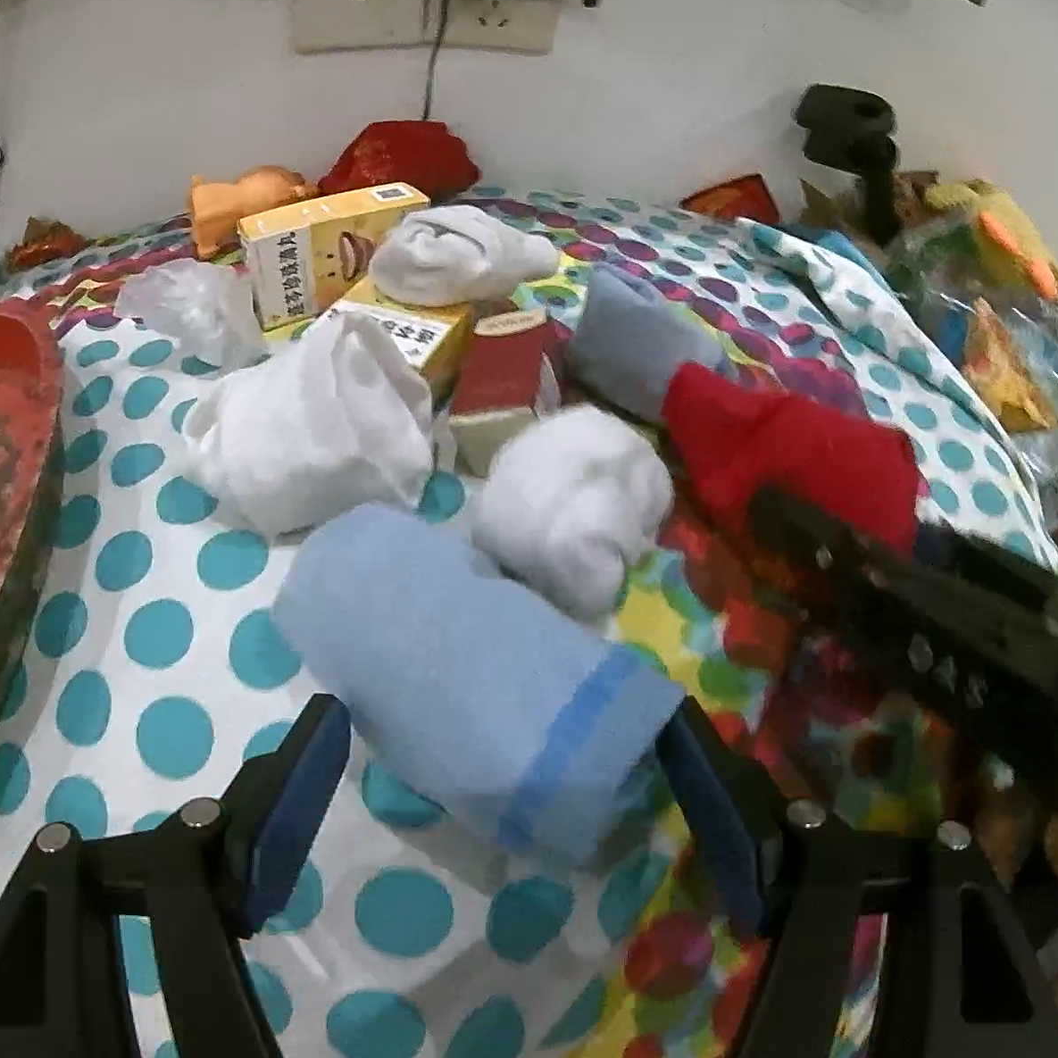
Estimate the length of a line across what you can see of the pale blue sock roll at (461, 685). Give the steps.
Physical size ≈ 5.2 cm
Edge pixels: (398, 777), (528, 588)
Size in pixels = sqrt((528 - 398)^2 + (777 - 588)^2) = 229 px
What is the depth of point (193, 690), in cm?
13.6
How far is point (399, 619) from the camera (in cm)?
11.8
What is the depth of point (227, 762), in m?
0.13
